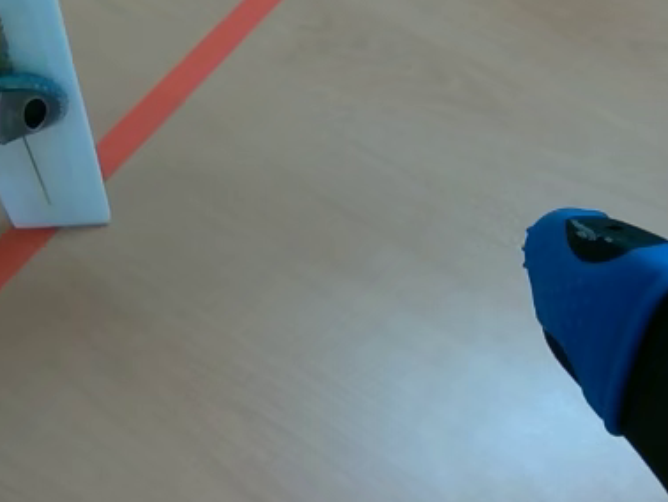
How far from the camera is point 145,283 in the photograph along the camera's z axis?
329mm

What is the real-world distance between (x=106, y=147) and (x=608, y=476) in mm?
293

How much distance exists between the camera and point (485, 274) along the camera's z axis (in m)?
0.356

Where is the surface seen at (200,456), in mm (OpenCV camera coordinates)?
(-56, 86, 292)

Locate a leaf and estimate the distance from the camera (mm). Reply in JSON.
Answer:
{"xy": [0, 38], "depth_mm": 239}

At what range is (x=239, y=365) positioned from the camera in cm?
31.5

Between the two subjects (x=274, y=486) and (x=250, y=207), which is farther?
(x=250, y=207)

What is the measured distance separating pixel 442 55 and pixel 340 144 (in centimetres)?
10.2

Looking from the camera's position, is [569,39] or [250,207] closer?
[250,207]

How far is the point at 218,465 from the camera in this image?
0.957ft

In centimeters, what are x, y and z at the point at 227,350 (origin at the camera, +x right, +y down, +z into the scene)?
(-4.9, 4.5, 31.7)

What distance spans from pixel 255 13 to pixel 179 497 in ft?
0.965

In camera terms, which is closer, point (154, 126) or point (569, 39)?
point (154, 126)

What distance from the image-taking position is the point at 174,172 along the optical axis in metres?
0.364

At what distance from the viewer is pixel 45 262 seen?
0.328m

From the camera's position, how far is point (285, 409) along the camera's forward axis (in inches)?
12.10

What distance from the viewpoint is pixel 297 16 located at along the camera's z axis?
1.432 ft

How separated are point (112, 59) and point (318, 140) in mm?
134
